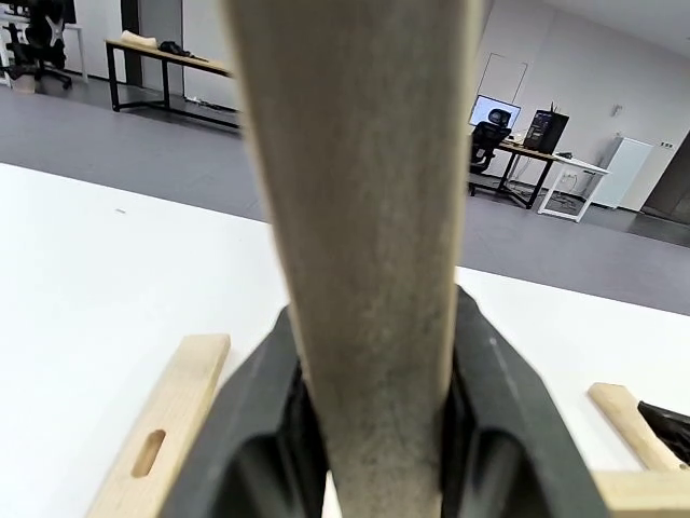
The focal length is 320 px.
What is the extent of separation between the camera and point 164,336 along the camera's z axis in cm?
25.9

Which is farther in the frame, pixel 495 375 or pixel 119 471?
pixel 119 471

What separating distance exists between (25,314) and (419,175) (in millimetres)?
323

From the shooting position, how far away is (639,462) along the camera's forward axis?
278mm

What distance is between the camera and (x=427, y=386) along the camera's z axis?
0.189ft

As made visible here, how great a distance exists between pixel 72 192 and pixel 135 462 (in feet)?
1.32

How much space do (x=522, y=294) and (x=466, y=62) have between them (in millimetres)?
477

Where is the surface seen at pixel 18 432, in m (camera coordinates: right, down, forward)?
(-0.187, 0.086, 0.176)

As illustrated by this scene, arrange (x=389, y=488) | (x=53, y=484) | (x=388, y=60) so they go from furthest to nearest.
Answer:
1. (x=53, y=484)
2. (x=389, y=488)
3. (x=388, y=60)

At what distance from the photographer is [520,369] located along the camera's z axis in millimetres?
60

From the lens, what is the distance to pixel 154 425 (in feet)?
0.61

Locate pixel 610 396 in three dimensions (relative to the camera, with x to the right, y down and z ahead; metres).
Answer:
(0.246, 0.118, 0.319)

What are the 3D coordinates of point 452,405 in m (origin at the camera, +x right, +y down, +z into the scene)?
(0.017, 0.023, 0.059)

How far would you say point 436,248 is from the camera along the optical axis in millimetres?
51

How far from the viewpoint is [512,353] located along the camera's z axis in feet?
0.21

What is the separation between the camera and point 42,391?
0.648 ft

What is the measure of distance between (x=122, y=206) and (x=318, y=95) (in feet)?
1.59

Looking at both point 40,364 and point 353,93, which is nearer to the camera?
point 353,93

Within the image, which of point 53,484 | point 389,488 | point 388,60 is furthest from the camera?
point 53,484

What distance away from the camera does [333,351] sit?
0.06 metres

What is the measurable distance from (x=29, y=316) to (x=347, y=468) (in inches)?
11.70

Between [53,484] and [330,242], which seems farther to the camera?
[53,484]
